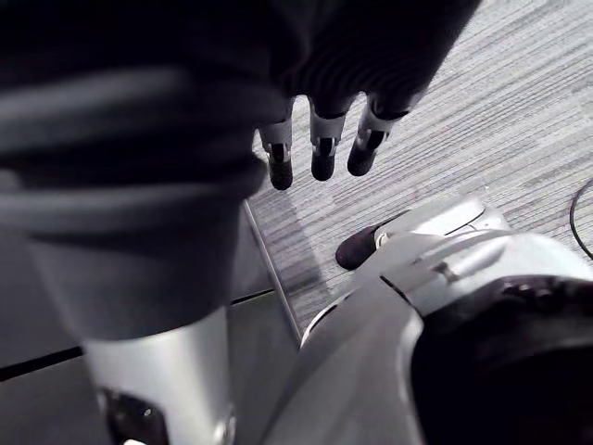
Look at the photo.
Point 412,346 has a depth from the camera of 9 centimeters.
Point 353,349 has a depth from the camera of 10 centimeters.
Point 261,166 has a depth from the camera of 7 centimeters.
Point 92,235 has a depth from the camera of 5 centimeters.
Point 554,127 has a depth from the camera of 57 centimeters.
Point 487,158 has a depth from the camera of 60 centimeters.
